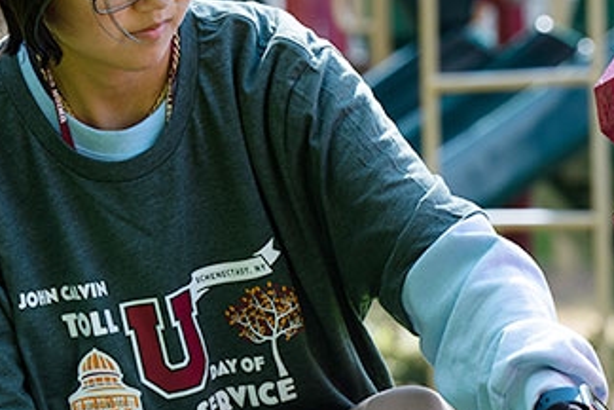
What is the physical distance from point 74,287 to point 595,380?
2.44ft

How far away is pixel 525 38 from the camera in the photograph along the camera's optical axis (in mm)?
14359

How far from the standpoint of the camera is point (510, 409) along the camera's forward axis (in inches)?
183

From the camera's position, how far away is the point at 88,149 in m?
5.15

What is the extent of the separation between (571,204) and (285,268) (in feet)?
30.6

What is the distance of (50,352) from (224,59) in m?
0.44

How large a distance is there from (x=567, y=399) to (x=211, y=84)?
3.00 feet

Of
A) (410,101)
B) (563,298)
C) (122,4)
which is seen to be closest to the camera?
(122,4)

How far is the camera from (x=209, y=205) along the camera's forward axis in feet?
17.1

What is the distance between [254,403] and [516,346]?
656 mm

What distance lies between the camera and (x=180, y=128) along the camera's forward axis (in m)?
5.17

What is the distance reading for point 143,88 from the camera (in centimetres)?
518

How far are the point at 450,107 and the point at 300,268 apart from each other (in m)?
9.04

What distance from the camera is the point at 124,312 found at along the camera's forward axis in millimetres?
5100

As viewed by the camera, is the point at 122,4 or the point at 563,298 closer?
the point at 122,4

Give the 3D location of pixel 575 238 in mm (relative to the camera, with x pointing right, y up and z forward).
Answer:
(910, -112, 15148)

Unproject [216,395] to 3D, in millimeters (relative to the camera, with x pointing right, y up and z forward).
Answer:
(-104, -220, 5161)

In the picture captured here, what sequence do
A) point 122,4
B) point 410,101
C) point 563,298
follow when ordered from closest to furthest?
point 122,4
point 410,101
point 563,298

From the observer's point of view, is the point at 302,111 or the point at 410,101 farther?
the point at 410,101

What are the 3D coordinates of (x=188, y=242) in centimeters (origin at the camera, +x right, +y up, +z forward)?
(-14, -4, 517)

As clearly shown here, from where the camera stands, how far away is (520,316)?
4.74 m

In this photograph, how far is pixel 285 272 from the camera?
5258 mm

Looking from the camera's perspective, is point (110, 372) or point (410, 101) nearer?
point (110, 372)
